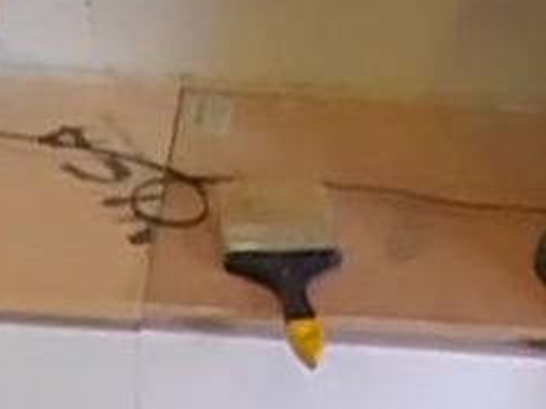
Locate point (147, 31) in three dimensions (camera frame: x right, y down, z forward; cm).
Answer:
(-11.6, -16.0, 133.5)

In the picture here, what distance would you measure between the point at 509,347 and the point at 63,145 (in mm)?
468

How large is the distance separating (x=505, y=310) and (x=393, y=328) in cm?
9.1

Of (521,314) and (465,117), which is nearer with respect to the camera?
(521,314)

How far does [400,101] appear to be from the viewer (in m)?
1.45

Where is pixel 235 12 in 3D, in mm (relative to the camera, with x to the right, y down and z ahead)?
(-34, -177, 1339)

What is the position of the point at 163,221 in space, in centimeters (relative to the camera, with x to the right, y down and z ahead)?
(-9.4, 1.5, 124.8)

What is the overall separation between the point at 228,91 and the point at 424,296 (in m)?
0.38

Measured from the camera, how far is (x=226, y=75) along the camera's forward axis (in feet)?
4.69

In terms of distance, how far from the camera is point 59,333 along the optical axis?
1.18 metres

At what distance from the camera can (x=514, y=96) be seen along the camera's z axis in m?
1.49

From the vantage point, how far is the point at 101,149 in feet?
4.47

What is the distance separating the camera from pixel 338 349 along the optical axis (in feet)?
3.83

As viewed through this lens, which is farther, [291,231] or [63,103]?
[63,103]

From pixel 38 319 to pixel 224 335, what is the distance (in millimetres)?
152

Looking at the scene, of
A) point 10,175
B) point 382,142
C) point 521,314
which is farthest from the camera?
point 382,142

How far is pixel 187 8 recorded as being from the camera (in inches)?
51.67

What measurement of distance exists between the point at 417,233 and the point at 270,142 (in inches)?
10.50

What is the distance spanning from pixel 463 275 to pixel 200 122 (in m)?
0.37

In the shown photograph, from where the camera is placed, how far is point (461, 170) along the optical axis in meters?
1.50

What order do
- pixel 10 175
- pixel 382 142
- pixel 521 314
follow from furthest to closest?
pixel 382 142, pixel 10 175, pixel 521 314

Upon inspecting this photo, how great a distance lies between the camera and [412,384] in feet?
3.90

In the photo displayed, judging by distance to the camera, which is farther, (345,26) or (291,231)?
(345,26)
